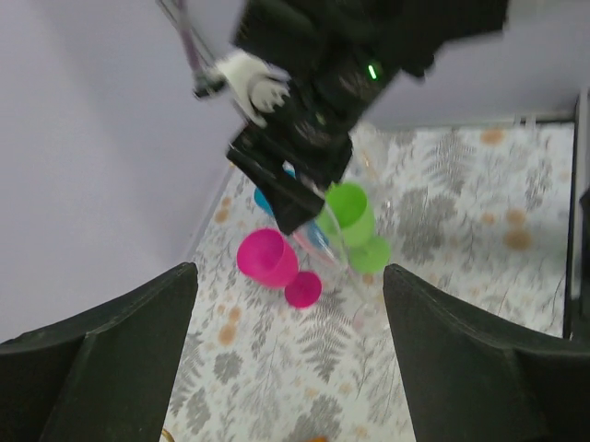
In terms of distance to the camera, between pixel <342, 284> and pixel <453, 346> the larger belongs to pixel <342, 284>.
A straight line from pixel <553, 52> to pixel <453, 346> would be seventy centimetres long.
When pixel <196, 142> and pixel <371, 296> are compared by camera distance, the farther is pixel <196, 142>.
